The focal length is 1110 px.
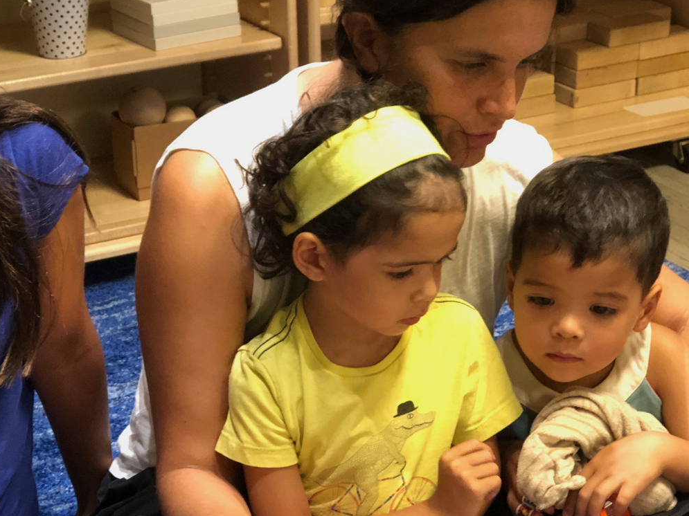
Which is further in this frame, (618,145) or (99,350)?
(618,145)

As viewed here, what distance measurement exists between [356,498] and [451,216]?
296mm

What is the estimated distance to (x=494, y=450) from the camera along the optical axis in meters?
1.14

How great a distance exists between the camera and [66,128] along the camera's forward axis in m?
1.27

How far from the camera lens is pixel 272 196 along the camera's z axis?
1.08 meters

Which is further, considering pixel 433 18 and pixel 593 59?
pixel 593 59

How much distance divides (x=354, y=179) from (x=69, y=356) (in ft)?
1.80

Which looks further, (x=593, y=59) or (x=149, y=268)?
(x=593, y=59)

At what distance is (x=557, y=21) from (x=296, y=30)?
1.24 meters

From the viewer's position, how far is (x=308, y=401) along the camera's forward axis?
3.52 feet

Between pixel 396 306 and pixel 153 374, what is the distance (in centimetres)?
26

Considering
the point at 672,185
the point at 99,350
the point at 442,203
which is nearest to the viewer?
the point at 442,203

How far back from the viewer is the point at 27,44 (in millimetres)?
2329

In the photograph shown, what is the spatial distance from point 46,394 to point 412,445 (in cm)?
55

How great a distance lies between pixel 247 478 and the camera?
3.53 ft

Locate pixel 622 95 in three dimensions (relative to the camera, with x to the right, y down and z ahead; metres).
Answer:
(0.76, -0.44, 3.05)

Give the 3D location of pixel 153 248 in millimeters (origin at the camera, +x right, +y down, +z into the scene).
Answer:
(-191, -9, 1097)

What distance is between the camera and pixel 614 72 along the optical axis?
9.87 ft

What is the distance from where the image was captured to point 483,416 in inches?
44.4

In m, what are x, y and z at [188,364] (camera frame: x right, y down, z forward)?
(-0.15, 0.10, 1.08)

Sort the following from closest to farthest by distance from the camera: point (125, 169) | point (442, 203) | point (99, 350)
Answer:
point (442, 203) → point (99, 350) → point (125, 169)

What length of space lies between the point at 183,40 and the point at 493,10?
4.56 feet

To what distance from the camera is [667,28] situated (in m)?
3.04
